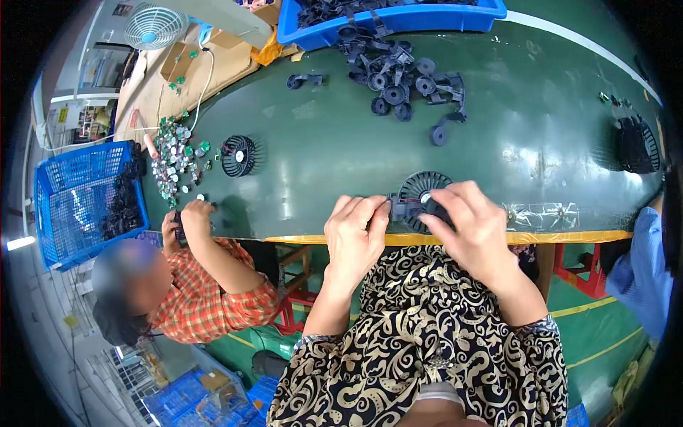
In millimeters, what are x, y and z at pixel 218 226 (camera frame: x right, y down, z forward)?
(-304, 10, 468)

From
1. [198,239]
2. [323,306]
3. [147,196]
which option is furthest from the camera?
[147,196]

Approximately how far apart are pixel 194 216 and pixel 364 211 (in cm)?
35.0

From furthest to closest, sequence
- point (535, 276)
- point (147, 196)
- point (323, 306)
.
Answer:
point (535, 276) > point (147, 196) > point (323, 306)

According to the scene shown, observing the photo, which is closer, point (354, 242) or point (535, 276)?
point (354, 242)

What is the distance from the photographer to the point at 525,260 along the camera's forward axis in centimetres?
75.3

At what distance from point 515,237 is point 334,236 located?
27.9 cm

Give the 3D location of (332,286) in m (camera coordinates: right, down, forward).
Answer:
(-0.018, 0.091, 0.302)

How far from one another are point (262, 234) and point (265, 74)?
1.134 feet

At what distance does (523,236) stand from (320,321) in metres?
0.360

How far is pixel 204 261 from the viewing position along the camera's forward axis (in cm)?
39.1

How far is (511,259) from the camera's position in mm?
207

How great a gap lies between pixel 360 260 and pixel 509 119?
0.305 meters

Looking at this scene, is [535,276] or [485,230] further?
[535,276]

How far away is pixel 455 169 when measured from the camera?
11.20 inches

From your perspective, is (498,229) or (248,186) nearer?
(498,229)

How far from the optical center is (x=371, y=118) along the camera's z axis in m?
0.316

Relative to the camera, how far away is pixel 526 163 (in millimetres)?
236

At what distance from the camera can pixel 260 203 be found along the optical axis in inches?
16.78

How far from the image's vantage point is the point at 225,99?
1.347 feet

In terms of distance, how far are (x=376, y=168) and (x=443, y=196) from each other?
0.128 metres

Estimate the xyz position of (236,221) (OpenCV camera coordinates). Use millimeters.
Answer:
(-246, -1, 455)

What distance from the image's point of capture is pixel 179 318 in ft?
1.366
